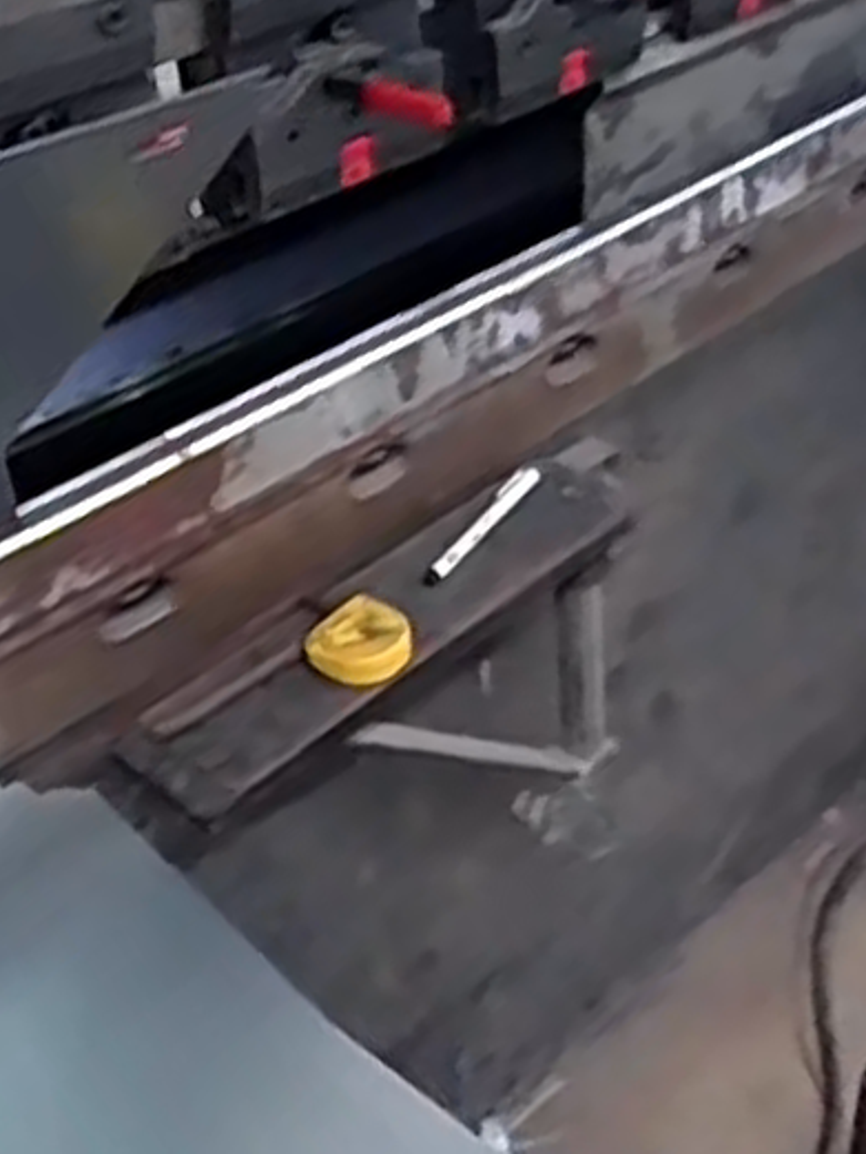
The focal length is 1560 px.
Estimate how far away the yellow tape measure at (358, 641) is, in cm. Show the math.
Edge pixels: (302, 644), (413, 644)
Physical size ≈ 7.1 cm
Apparent size = 413 − 302 = 111 px
Distance from the camera = focal length × physical size ÷ apparent size = 1560 × 7.1 ÷ 111 = 99.8 cm
